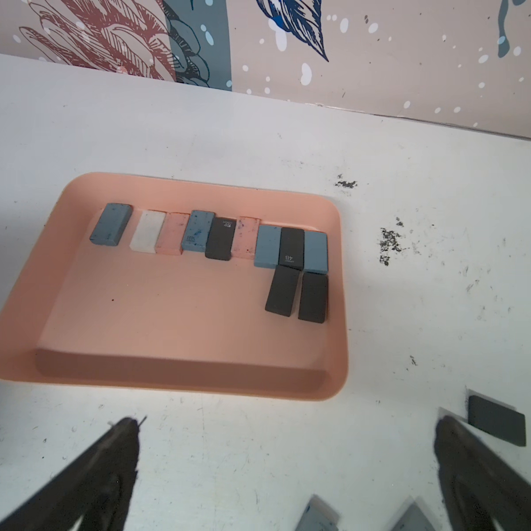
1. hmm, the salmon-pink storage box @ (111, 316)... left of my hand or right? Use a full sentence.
Compared with the jaws, the salmon-pink storage box @ (111, 316) is off to the left.
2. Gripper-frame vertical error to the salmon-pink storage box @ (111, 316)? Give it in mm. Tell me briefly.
You'd move 74mm down.
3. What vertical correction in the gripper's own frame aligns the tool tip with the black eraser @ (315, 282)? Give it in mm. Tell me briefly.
Move 62mm down.
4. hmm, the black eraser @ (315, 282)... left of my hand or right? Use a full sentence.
Compared with the jaws, the black eraser @ (315, 282) is off to the right.
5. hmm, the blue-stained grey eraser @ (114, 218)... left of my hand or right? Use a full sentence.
Compared with the jaws, the blue-stained grey eraser @ (114, 218) is off to the left.
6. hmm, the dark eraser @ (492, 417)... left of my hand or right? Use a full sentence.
Compared with the jaws, the dark eraser @ (492, 417) is off to the right.
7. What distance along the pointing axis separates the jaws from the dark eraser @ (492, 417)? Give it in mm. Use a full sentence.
The gripper's remaining advance to be level with the dark eraser @ (492, 417) is 114mm.
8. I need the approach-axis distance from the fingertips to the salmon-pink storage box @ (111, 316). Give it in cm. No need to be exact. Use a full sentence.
Depth-wise, along the approach, the salmon-pink storage box @ (111, 316) lies in front of the fingers by 16cm.
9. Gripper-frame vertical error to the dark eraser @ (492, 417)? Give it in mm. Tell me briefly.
Move 140mm down.
